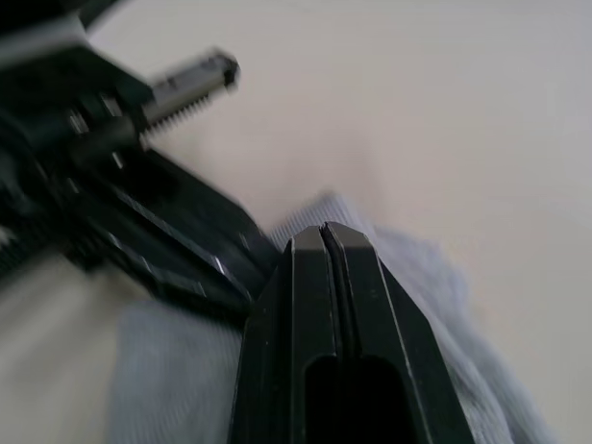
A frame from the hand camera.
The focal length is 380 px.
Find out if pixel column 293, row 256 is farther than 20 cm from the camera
no

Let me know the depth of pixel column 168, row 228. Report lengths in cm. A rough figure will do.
10 cm

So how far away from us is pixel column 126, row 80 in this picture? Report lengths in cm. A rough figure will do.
11 cm

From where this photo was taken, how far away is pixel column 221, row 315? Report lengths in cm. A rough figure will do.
9 cm

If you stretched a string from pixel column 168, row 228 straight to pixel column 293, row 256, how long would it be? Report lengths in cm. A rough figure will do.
4 cm

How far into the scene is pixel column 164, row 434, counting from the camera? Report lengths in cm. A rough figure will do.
7 cm

